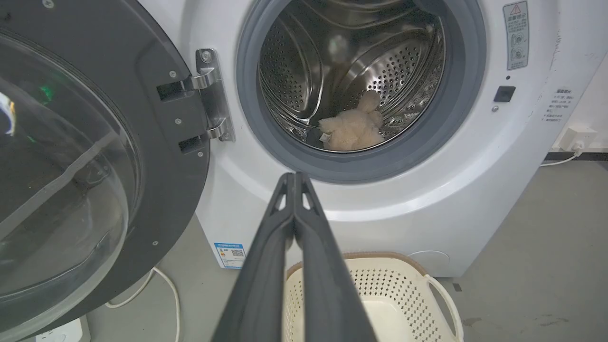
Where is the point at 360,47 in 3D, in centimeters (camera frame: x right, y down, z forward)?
(17.6, -33.7, 64.9)

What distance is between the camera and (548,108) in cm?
29.4

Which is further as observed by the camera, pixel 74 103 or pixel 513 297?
pixel 513 297

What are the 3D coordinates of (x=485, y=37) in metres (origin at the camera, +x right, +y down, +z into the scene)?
(0.232, -0.160, 0.273)

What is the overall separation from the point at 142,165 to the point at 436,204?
0.468 meters

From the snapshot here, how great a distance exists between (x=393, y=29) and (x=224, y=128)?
552 millimetres

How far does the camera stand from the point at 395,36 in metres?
0.629

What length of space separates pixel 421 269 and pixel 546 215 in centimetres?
63.3

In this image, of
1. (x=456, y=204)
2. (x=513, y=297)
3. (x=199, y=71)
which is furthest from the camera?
(x=513, y=297)

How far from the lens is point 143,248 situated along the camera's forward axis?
1.121ft

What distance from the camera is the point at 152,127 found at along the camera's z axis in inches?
10.96

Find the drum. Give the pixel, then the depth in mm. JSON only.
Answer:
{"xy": [389, 71], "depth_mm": 680}

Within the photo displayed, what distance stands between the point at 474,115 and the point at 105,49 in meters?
0.466

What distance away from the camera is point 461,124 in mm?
346

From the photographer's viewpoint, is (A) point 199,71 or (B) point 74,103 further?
(A) point 199,71

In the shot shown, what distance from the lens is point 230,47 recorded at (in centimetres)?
31.1

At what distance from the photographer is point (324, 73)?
0.686 meters

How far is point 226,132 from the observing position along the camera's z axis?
0.383m
